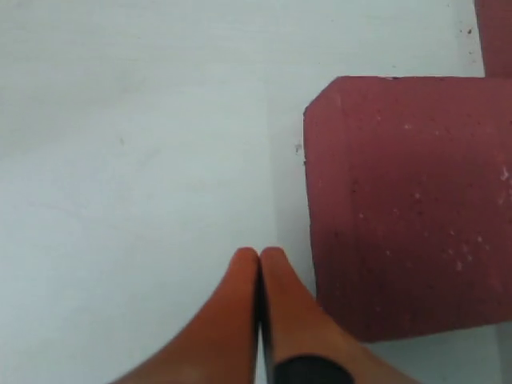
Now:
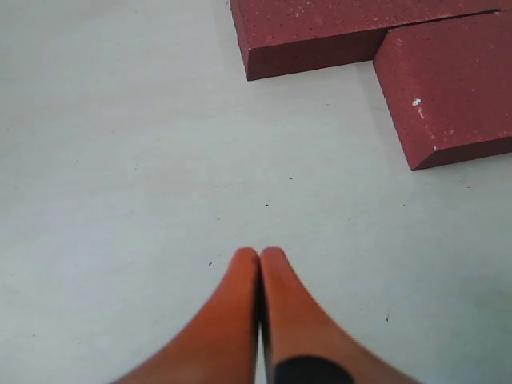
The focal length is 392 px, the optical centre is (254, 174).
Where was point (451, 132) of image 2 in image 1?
out of view
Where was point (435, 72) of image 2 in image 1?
out of view
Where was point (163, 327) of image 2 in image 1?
out of view
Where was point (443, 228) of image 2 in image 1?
out of view
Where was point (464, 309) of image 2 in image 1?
out of view
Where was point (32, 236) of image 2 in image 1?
out of view
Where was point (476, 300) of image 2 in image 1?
out of view
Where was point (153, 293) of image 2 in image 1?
out of view
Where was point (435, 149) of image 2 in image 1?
out of view
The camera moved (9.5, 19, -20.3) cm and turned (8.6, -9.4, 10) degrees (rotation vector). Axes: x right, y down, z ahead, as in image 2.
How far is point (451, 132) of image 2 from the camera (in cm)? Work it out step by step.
In image 1: out of view, so can't triangulate
Estimated depth ≈ 32.1 cm
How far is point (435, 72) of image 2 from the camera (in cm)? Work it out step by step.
In image 1: out of view, so can't triangulate
Estimated depth ≈ 33.8 cm
